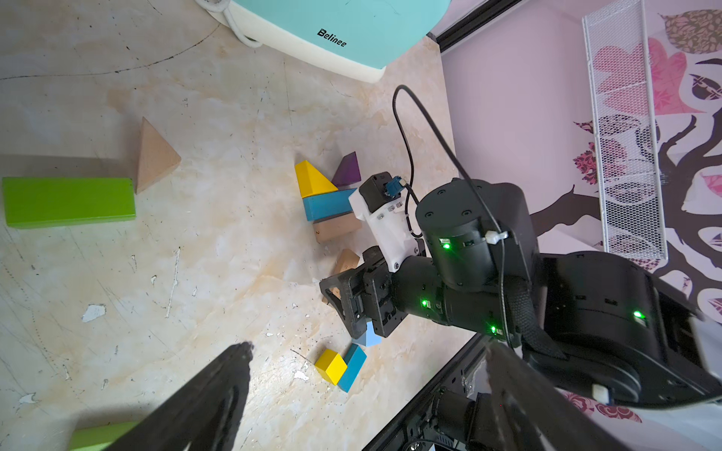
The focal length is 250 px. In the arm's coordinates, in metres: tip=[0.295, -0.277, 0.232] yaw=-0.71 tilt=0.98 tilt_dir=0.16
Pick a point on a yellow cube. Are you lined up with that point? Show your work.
Yellow cube: pixel (329, 363)
Spot straight below the gripper: (211, 307)
Gap right in the picture ≈ 0.131 m
Gap up in the picture ≈ -0.069 m
Picture right, in the arm's axes = (cos(yaw), sin(yaw)) = (cos(-0.71), sin(-0.71)) = (0.758, -0.652)
Picture up, in the arm's axes = (-sin(yaw), cos(yaw)) = (0.652, 0.758)
Move = gap right * picture right + gap up * picture up = 0.131 * (0.758, -0.652) + (-0.069) * (0.652, 0.758) = (0.054, -0.138) m
Target = tip + move = (0.295, -0.277) + (0.054, -0.138) = (0.349, -0.415) m
Length of the move = sqrt(0.054^2 + (-0.138)^2) = 0.148 m
Lined up (within 0.02 m)? 0.148 >= 0.02, so no
